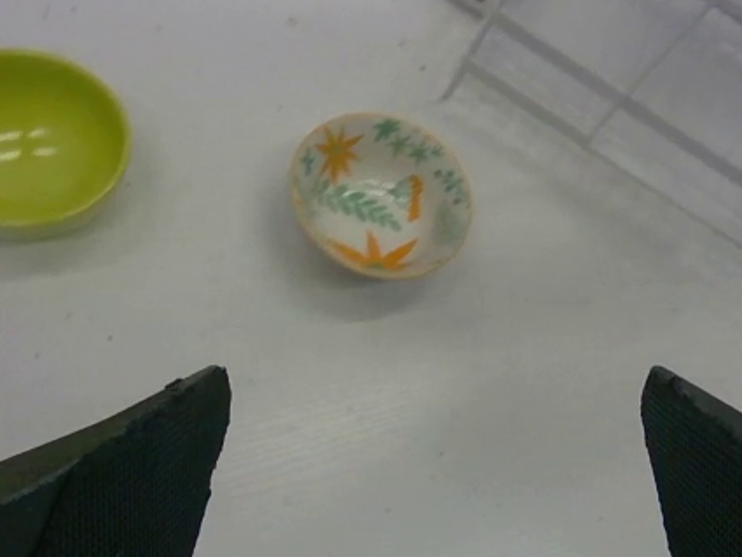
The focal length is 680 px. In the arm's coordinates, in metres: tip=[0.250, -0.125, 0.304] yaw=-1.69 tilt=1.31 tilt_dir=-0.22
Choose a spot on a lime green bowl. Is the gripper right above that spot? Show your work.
Lime green bowl: pixel (13, 137)
Spot straight below the gripper: (272, 544)
Error right in the image: about -0.179 m
Error up in the image: about 0.218 m
Image right, in the arm's axes = (cos(yaw), sin(yaw)) = (cos(-1.69), sin(-1.69)) = (-0.119, -0.993)
Image up, in the arm's axes = (-sin(yaw), cos(yaw)) = (0.993, -0.119)
Move = error right * image right + error up * image up = -0.179 * (-0.119, -0.993) + 0.218 * (0.993, -0.119) = (0.238, 0.152) m
New position = tip + move = (0.250, -0.125) + (0.238, 0.152) = (0.488, 0.027) m
Length of the move = sqrt(0.238^2 + 0.152^2) = 0.282 m
Lined up (within 0.02 m)? 0.282 >= 0.02, so no
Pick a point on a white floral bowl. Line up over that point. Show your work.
White floral bowl: pixel (381, 198)
Spot straight below the gripper: (272, 544)
Error right in the image: about 0.048 m
Error up in the image: about 0.235 m
Image right, in the arm's axes = (cos(yaw), sin(yaw)) = (cos(-1.69), sin(-1.69)) = (-0.119, -0.993)
Image up, in the arm's axes = (-sin(yaw), cos(yaw)) = (0.993, -0.119)
Move = error right * image right + error up * image up = 0.048 * (-0.119, -0.993) + 0.235 * (0.993, -0.119) = (0.228, -0.076) m
New position = tip + move = (0.250, -0.125) + (0.228, -0.076) = (0.478, -0.201) m
Length of the move = sqrt(0.228^2 + (-0.076)^2) = 0.240 m
Lined up before moving (within 0.02 m)? 0.240 >= 0.02, so no
